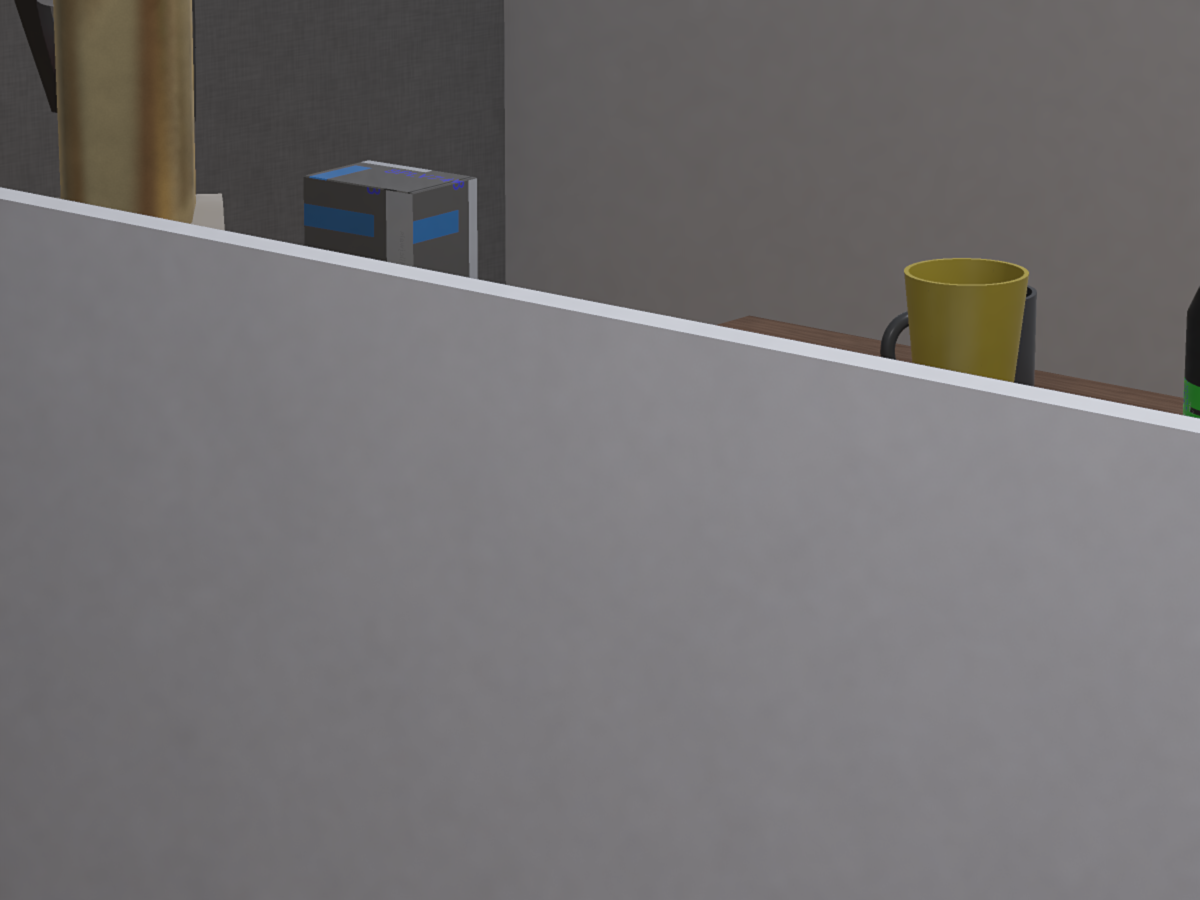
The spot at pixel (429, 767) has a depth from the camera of 2.1m.
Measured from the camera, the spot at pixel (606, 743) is 2.0m away.
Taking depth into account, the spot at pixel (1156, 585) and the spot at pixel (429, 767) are 0.5m apart.
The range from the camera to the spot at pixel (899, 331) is 2.8m.
